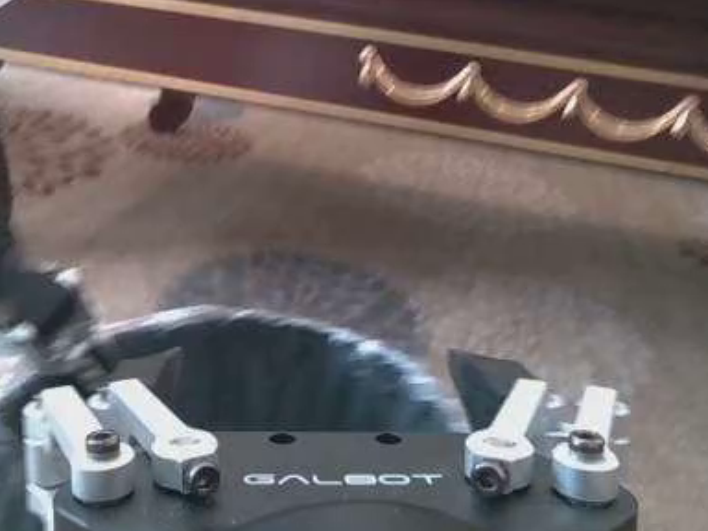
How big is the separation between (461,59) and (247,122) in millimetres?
1066

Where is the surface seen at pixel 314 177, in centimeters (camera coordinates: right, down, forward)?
(-8.3, -18.2, 148.5)

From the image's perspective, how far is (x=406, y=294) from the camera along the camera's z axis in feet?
3.623

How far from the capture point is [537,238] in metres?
1.356

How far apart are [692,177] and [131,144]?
43.78 inches

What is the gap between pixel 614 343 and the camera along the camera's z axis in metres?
1.061

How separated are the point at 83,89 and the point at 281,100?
121.1 centimetres

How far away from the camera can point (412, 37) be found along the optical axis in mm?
757

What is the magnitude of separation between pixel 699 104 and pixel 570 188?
894 millimetres

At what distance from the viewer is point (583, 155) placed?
79.4cm

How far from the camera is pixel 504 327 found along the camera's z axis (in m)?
1.057

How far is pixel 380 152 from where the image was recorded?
168.0 centimetres

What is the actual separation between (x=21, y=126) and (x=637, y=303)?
4.176ft

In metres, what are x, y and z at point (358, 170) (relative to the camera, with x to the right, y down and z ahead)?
(0.008, -0.206, 1.556)

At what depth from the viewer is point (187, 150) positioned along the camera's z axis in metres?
1.516

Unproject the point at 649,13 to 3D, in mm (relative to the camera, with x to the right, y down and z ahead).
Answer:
(283, -242, 701)

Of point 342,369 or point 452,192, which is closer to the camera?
point 342,369

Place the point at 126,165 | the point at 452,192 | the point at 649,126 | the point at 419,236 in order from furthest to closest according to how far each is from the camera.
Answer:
the point at 452,192 > the point at 126,165 > the point at 419,236 > the point at 649,126

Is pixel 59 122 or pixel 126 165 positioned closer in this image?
pixel 126 165

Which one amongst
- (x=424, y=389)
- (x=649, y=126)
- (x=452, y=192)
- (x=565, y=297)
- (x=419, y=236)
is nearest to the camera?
(x=424, y=389)

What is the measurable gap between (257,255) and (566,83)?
0.567 m

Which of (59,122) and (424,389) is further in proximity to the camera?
(59,122)

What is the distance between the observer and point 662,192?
1.692 m
